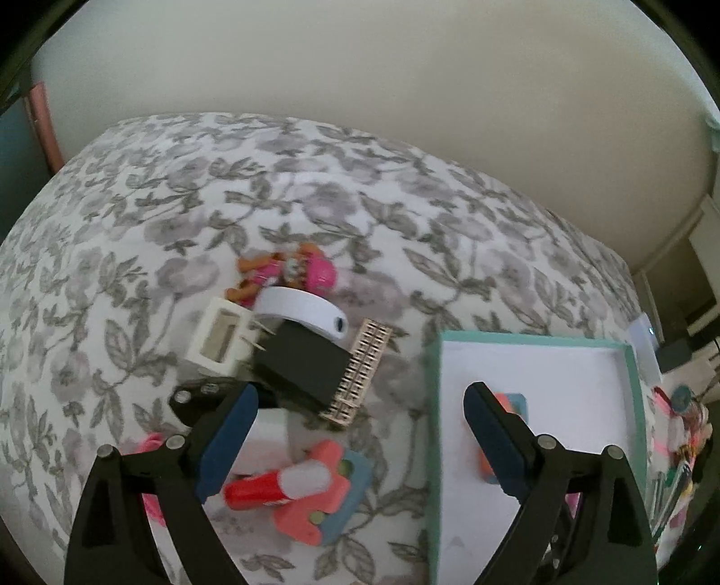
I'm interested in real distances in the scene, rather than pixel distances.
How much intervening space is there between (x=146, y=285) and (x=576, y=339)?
406mm

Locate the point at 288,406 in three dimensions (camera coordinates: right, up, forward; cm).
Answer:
(-4.8, -6.6, 17.7)

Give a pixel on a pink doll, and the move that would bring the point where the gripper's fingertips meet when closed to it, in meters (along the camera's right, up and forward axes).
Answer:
(293, 270), offset (-0.047, 0.063, 0.063)

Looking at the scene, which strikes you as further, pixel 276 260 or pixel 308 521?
pixel 276 260

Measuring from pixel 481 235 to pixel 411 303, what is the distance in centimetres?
13.8

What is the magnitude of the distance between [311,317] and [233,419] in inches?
3.38

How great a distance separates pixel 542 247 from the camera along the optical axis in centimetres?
30.5

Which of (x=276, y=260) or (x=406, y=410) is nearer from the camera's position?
(x=406, y=410)

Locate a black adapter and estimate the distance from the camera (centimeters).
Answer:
(302, 365), 16.0 centimeters

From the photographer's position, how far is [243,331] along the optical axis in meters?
0.175

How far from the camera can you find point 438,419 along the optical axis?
0.158 m

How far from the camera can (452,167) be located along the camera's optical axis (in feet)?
1.167

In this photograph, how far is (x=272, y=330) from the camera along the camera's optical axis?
6.36 inches

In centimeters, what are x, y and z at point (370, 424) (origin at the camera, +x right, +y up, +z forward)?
(0.8, -7.9, 18.0)

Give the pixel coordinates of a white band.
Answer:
[306,311]

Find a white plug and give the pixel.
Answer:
(216, 338)

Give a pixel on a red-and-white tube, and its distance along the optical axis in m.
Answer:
(279, 488), 0.117 m

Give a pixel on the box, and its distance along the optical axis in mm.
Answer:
[540, 360], 217 mm

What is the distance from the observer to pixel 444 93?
311 mm

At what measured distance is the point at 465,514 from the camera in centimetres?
15.0

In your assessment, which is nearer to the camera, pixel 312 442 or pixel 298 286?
pixel 312 442

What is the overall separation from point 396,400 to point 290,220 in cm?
19.1

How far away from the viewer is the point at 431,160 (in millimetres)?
354
